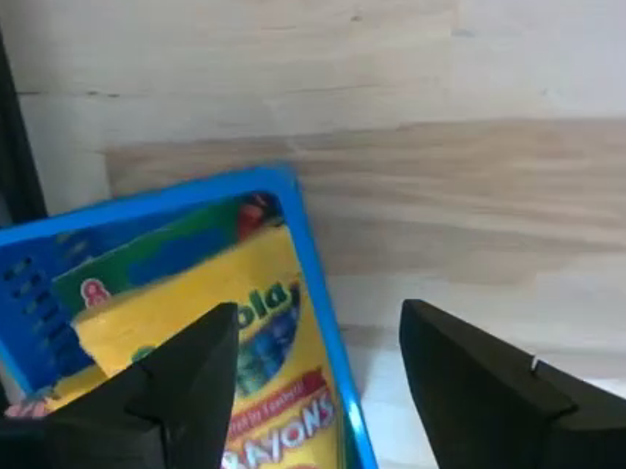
Guess how far the spot at pixel <264, 384> is from the lens. About 5.7 in
Which is closer to the camera if you compare the spot at pixel <450, 56> and the spot at pixel <528, 329>? The spot at pixel <450, 56>
I'm wondering how far the spot at pixel <450, 56> is from the spot at pixel <125, 126>. About 4.5 in
For my depth test, please say which of the spot at pixel <286, 151> and the spot at pixel <222, 392> is the farther object. The spot at pixel <286, 151>
Estimate the distance from the camera to the spot at pixel <125, 126>. About 6.7 in
Distance of the spot at pixel <409, 307> from the lens? About 4.1 in
How far is the spot at pixel <222, 392> from the spot at pixel <528, 329>? About 5.9 in
